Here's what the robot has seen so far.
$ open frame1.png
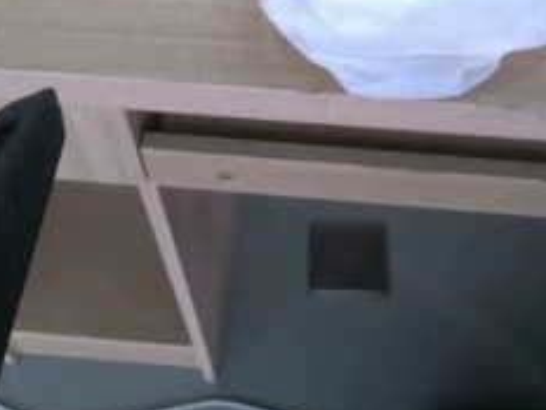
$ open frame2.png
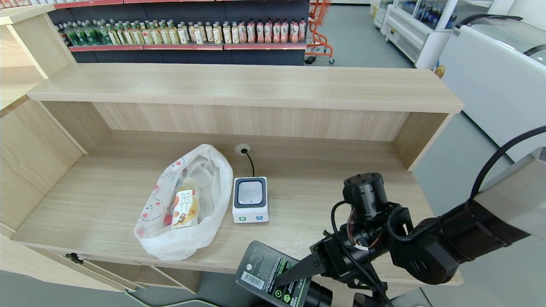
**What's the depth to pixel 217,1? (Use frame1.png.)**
approximately 448 millimetres

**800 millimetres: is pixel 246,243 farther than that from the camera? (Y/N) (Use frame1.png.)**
Y

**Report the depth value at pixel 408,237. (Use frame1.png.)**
approximately 1152 millimetres

